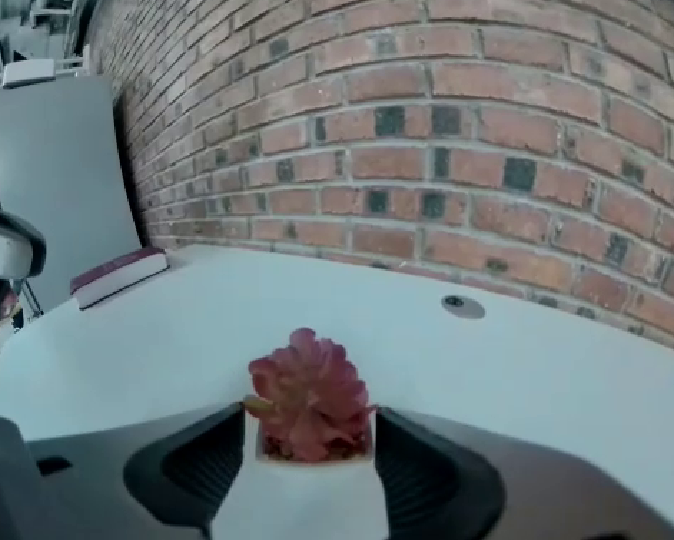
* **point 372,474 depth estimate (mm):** 100
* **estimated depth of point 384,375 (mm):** 174
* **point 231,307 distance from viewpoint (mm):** 271
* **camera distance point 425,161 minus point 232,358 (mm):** 97
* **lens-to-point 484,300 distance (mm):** 279
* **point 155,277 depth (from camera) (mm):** 378
